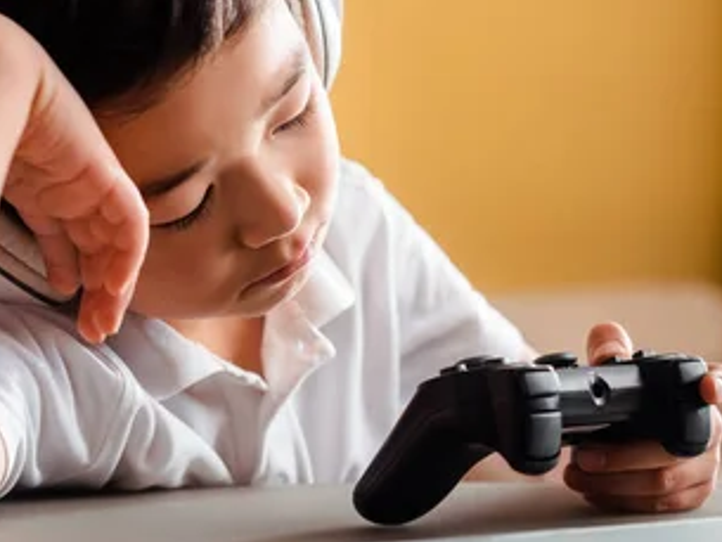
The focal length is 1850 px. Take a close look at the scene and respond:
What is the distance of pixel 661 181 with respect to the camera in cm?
354

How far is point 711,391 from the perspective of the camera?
0.88 m

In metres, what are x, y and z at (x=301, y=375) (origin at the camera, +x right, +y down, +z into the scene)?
(-0.04, 0.07, 1.25)

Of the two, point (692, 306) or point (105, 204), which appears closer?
point (105, 204)

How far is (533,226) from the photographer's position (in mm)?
3245

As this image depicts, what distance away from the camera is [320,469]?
1350mm

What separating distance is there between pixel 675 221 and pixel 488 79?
2.12 ft

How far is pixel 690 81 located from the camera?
3.60 meters

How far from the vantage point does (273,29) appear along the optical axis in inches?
42.0

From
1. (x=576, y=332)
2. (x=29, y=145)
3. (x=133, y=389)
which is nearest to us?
(x=29, y=145)

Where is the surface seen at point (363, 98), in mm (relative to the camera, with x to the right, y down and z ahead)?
(4, -269, 2892)

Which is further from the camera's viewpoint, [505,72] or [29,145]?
[505,72]

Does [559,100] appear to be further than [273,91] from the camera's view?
Yes

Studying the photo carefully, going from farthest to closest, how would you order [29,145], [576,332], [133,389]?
[576,332], [133,389], [29,145]

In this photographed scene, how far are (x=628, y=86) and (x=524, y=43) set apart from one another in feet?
1.03

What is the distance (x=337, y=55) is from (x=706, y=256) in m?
2.60

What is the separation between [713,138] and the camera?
3.68m

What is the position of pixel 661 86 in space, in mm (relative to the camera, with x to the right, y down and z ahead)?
(577, -355, 3524)

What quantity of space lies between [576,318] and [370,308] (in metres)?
1.68

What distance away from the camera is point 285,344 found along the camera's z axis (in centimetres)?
126

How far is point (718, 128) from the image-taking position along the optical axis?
370 centimetres

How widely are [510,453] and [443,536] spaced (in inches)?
1.8

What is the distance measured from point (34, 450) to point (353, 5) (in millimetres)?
1919
